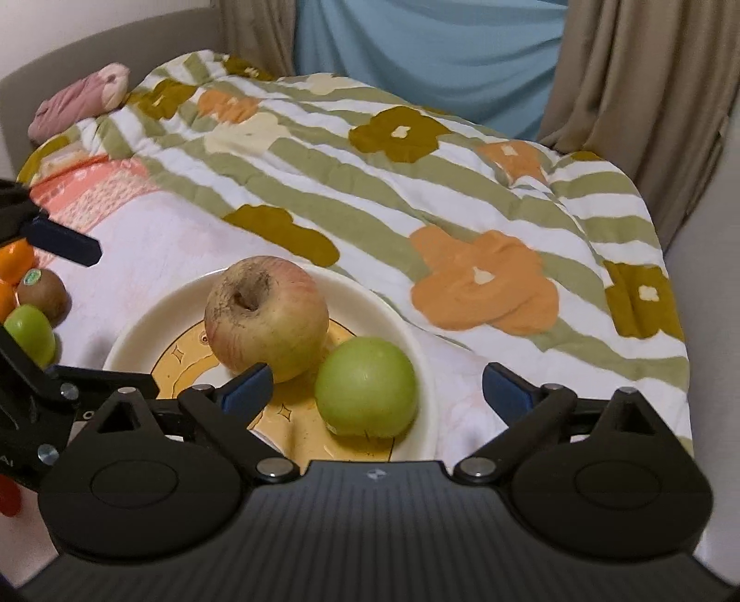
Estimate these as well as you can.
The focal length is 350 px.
[request] Could you check if the green apple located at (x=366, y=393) is to the left or right of the plate located at (x=165, y=343) in this image?
[reply] right
[request] With the gripper fingers opening to 80 mm, is the green apple too wide to fit between them? (yes/no)
[reply] no
